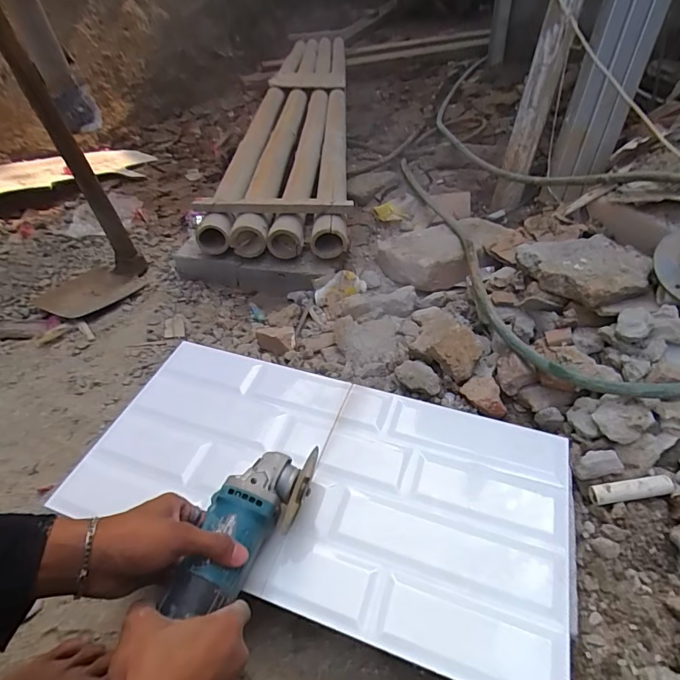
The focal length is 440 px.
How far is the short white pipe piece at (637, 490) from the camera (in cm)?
54.1
